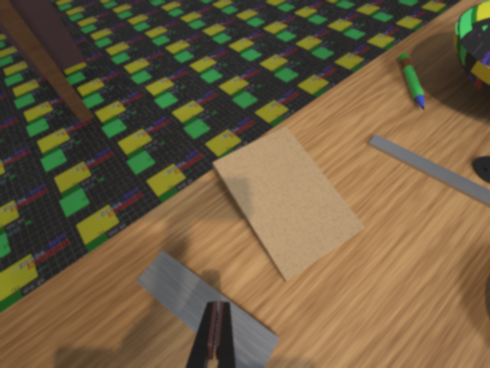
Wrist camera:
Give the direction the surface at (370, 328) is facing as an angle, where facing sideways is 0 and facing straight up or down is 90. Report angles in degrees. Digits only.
90
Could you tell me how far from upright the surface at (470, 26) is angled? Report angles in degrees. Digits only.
38
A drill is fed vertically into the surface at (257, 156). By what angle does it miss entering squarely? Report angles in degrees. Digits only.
13
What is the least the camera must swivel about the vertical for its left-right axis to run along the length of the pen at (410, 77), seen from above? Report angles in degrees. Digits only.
82
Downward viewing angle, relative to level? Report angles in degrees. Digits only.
56
